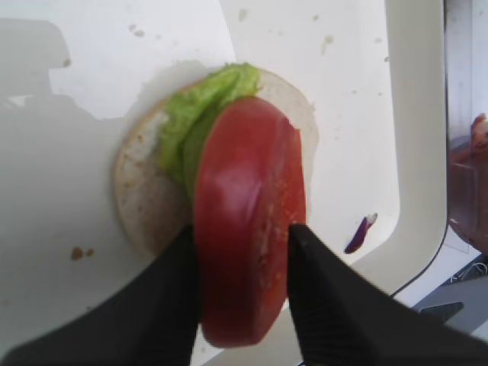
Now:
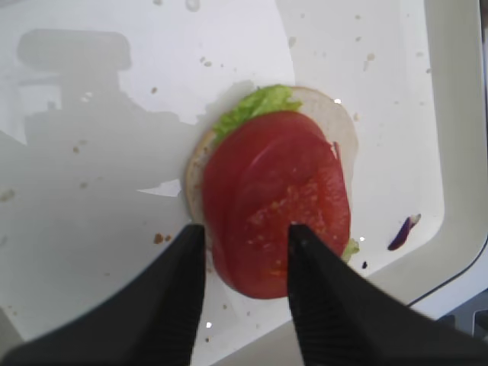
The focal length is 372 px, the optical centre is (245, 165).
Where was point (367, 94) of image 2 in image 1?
[325, 82]
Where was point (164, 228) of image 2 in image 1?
[85, 240]
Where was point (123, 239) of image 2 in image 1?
[29, 256]
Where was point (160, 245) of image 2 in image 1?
[80, 261]
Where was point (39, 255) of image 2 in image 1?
out of view
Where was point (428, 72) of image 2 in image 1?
[386, 60]
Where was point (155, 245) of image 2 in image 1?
[74, 261]
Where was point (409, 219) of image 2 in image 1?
[365, 219]
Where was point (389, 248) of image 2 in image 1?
[346, 250]
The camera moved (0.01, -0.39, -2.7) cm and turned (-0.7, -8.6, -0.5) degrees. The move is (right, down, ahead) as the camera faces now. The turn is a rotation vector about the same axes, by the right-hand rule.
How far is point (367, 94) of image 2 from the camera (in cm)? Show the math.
Same point in image 1: (325, 82)
Lens distortion: small
Without the rotation = (325, 82) rotated by (0.7, 8.6, 0.5) degrees = (387, 74)
Shift in x = 387 - 367 = 20 px
Pixels from centre = 387 - 245 = 142 px
Depth = (focal length · move right - pixels from centre · move ahead) / shift = (372 · 0.01 - 142 · (-2.7)) / 20 = (3.72 - (-383.4)) / 20 = 387.12 / 20 = 19.4 cm
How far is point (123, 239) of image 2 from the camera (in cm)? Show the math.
Same point in image 1: (29, 256)
Lens distortion: small
Without the rotation = (29, 256) rotated by (0.7, 8.6, 0.5) degrees = (98, 243)
Shift in x = 98 - 123 = -25 px
Pixels from centre = 98 - 245 = -147 px
Depth = (focal length · move right - pixels from centre · move ahead) / shift = (372 · 0.01 - (-147) · (-2.7)) / (-25) = (3.72 - 396.9) / (-25) = -393.18 / (-25) = 15.7 cm
